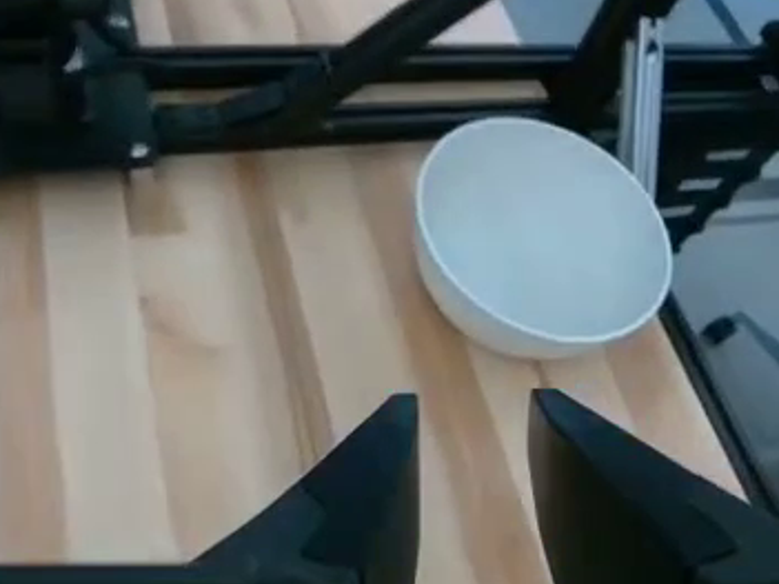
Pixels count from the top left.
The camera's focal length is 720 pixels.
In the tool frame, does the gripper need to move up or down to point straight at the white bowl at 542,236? Down
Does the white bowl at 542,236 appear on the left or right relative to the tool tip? Right
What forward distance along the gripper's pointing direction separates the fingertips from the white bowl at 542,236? 34.2 cm
